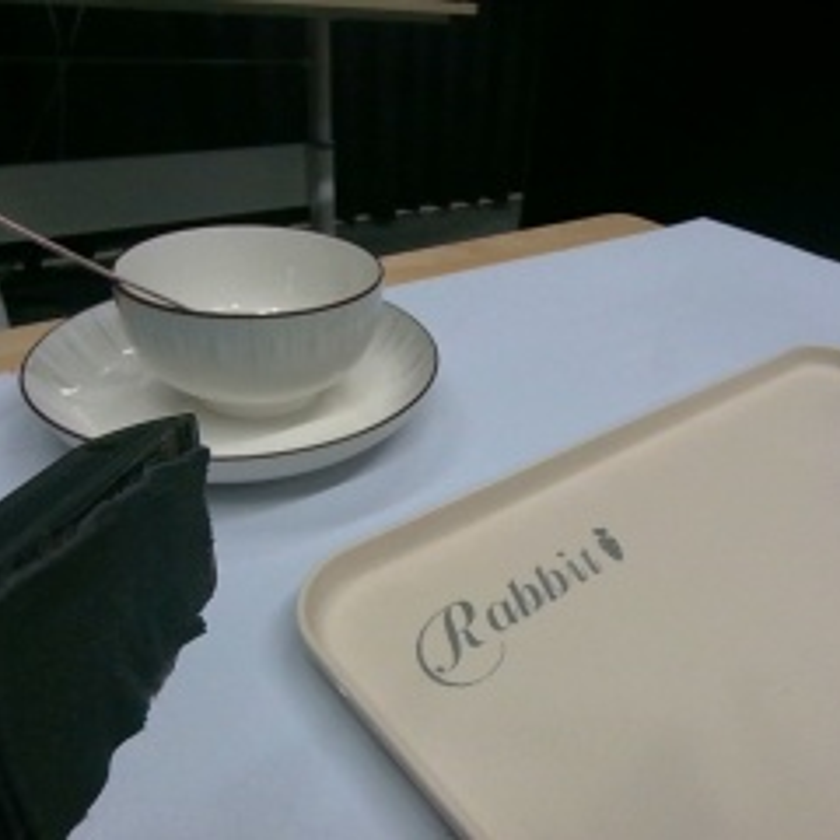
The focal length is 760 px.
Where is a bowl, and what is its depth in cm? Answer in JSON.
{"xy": [278, 288], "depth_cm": 37.9}
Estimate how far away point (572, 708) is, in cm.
23.5
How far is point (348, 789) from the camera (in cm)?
20.8
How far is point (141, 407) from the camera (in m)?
0.351
